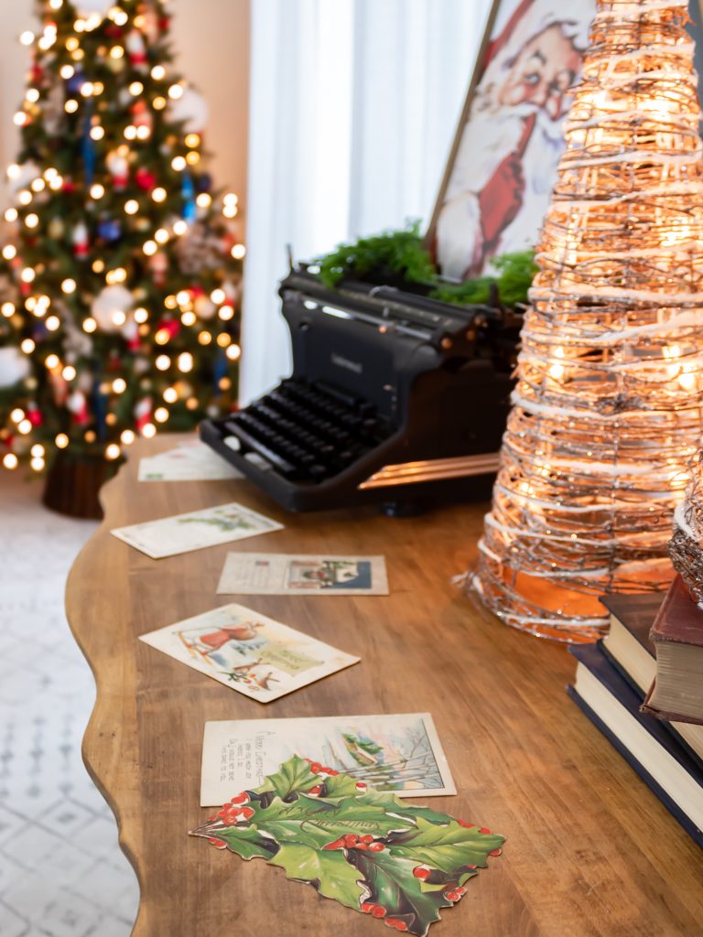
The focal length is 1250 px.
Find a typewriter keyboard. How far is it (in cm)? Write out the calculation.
Location: (309, 428)
Opposite edges: (225, 426), (390, 432)
Span in pixels = sqrt((390 - 225)^2 + (432 - 426)^2) = 165 px
Real span: about 16.7 cm
Distance = focal length * real span / span in pixels = 1250 * 16.7 / 165 = 126.5 cm
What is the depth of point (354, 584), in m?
1.069
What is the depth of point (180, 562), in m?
1.091
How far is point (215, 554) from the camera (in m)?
1.109
